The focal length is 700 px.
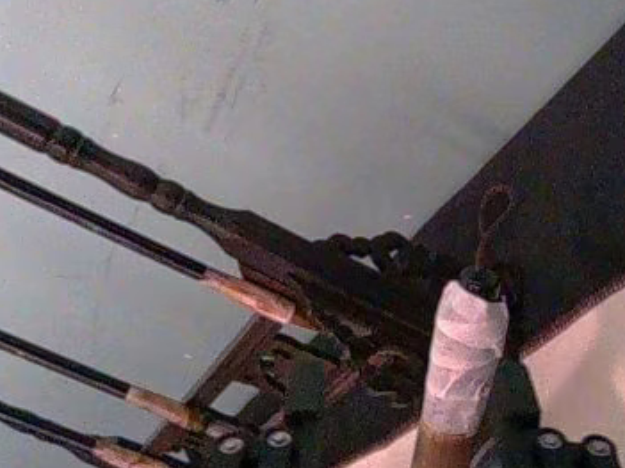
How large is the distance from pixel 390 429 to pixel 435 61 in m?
0.20

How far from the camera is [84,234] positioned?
570 mm

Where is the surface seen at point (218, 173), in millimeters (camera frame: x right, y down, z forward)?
(-64, -42, 488)

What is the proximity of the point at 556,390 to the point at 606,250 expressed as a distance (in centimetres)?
6.0

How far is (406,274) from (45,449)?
0.74 meters

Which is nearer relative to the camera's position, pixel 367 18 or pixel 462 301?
pixel 462 301

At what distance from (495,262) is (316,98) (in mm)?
149

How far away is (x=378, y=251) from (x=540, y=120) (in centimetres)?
14.7

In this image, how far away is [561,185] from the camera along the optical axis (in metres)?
0.33

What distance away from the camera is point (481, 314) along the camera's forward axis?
0.13m

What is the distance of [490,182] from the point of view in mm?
408

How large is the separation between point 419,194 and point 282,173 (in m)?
0.09

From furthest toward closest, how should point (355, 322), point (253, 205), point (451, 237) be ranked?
1. point (253, 205)
2. point (451, 237)
3. point (355, 322)

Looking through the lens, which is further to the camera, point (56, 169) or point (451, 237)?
point (56, 169)

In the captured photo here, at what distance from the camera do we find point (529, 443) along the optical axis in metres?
0.14

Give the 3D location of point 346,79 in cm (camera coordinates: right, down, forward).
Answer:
(2.0, -9.1, 40.7)

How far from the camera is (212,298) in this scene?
60.3 cm

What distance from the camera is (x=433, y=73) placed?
1.286ft

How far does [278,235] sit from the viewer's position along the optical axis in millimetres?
274

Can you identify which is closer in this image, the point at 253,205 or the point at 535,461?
the point at 535,461

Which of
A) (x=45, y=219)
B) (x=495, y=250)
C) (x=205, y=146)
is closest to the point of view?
(x=495, y=250)

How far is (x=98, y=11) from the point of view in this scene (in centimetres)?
40.6

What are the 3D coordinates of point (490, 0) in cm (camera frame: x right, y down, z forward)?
(9.3, -12.2, 35.0)
